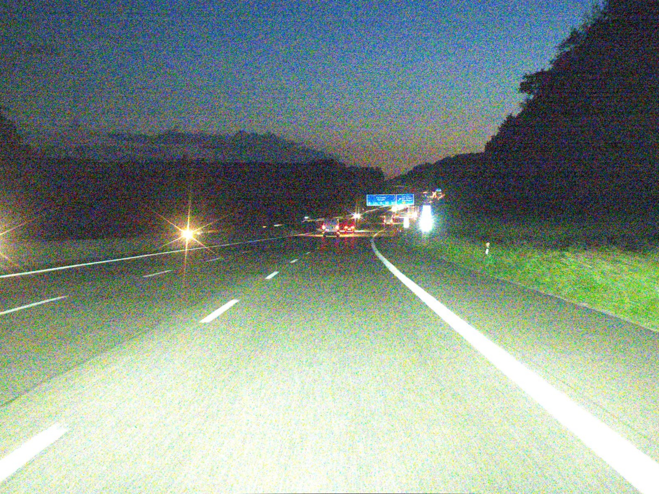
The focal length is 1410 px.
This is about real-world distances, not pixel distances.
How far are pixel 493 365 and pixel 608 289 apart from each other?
12906mm

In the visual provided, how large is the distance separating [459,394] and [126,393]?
9.93ft

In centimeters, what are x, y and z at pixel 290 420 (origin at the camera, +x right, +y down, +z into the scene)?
(-30, 135, 1109)

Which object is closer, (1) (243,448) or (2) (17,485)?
(2) (17,485)

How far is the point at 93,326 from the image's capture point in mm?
20649

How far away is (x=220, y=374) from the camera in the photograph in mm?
14412

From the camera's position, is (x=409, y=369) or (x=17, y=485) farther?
(x=409, y=369)

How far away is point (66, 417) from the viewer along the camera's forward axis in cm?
1115

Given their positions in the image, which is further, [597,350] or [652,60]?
[652,60]

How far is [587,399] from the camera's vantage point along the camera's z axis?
41.2 ft

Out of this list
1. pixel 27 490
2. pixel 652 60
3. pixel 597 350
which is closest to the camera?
pixel 27 490

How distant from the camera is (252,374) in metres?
14.5

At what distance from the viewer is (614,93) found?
74.6m

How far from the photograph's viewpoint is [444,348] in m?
17.7

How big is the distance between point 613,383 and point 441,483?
231 inches

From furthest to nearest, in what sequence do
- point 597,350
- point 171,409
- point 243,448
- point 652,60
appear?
point 652,60
point 597,350
point 171,409
point 243,448

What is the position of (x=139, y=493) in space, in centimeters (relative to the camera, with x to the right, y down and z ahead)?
(-109, 140, 810)

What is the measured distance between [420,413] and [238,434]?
1.83m

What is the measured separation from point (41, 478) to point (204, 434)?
7.14 feet

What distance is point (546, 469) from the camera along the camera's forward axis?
29.6ft

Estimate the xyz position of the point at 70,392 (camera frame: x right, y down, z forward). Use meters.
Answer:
(-2.35, 1.31, 12.83)

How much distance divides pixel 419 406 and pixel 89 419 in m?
2.80

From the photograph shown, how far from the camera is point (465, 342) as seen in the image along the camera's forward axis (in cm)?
1856
